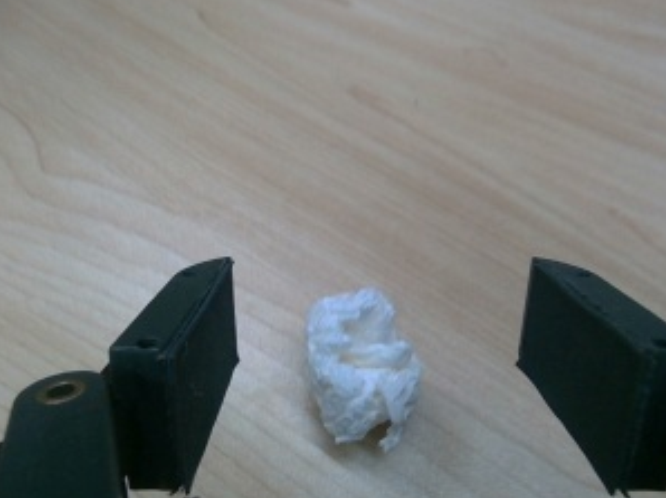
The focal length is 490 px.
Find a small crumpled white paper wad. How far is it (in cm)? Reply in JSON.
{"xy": [365, 369], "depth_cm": 12.7}
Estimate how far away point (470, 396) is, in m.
0.147
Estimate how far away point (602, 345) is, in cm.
7.7
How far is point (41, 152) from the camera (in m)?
0.191
